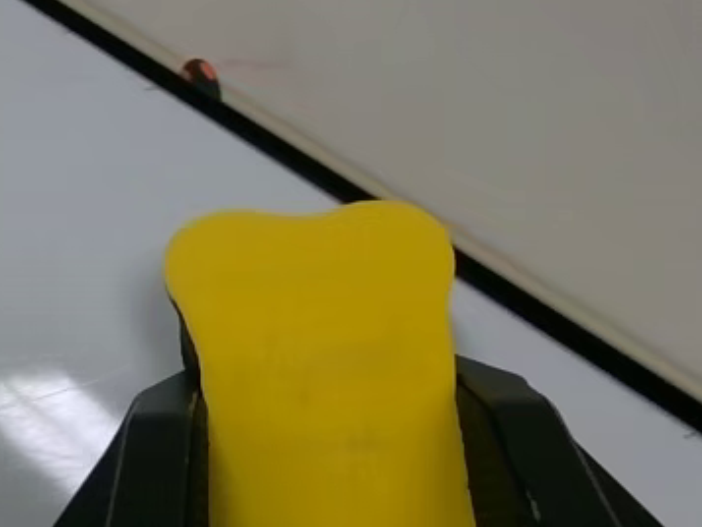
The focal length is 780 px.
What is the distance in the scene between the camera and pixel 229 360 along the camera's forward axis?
0.090 meters

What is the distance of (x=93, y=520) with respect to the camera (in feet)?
0.215

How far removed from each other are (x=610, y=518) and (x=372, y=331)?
0.115 ft

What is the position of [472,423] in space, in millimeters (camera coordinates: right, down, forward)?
(13, 18, 87)

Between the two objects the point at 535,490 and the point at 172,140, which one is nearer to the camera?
the point at 535,490

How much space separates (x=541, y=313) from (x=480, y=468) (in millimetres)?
55

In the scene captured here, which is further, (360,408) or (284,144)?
(284,144)

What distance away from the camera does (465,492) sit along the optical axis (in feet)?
0.277

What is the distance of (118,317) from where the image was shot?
127 mm

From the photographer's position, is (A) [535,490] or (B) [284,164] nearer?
(A) [535,490]

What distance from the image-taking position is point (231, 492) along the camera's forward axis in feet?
0.268

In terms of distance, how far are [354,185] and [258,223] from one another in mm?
46

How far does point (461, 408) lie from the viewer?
91 mm

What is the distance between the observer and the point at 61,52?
14.9 centimetres

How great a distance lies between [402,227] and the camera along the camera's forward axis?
0.105 metres

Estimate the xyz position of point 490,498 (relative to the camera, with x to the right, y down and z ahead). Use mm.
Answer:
(14, 24, 79)

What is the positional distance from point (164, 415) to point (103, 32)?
9.9cm

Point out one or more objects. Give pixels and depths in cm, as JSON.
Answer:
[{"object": "eraser", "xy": [337, 421], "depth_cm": 8.7}]
